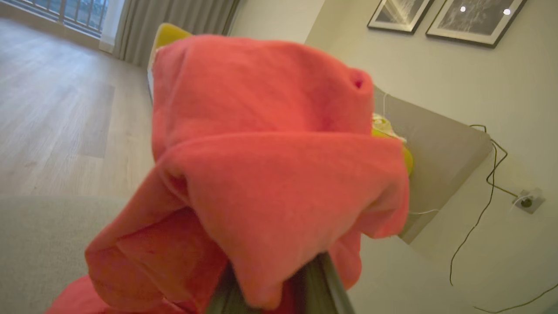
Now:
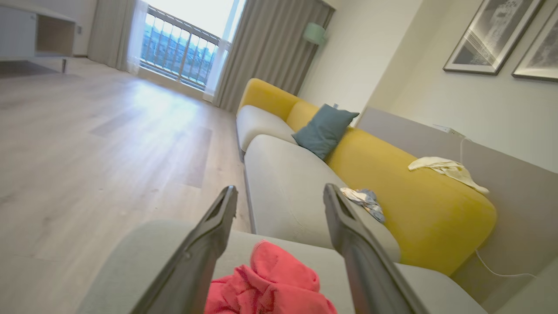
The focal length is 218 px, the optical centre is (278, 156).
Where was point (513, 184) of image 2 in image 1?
[425, 131]
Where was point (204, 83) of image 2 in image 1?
[98, 27]
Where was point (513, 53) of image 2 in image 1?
[426, 15]
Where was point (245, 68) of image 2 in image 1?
[154, 10]
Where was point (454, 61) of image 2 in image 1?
[376, 19]
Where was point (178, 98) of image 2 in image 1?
[61, 45]
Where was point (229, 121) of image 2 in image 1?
[138, 76]
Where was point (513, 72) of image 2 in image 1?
[427, 32]
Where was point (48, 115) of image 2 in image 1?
out of view
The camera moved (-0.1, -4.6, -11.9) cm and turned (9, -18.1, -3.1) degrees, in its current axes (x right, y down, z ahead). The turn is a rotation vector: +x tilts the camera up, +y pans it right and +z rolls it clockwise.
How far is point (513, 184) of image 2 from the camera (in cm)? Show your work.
Same point in image 1: (425, 131)
Lens distortion: too large to triangulate
Estimated depth ≈ 88.8 cm
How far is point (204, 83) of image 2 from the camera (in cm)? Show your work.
Same point in image 1: (98, 27)
Lens distortion: too large to triangulate
Estimated depth ≈ 351.6 cm
